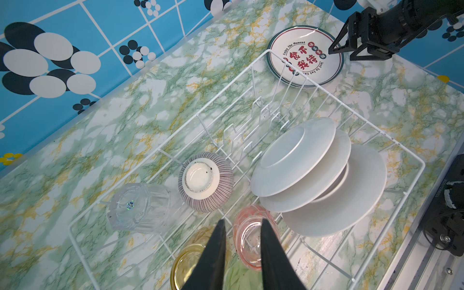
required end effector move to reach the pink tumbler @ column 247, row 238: right by 0.9cm; down by 13.6cm; forward by 8.0cm
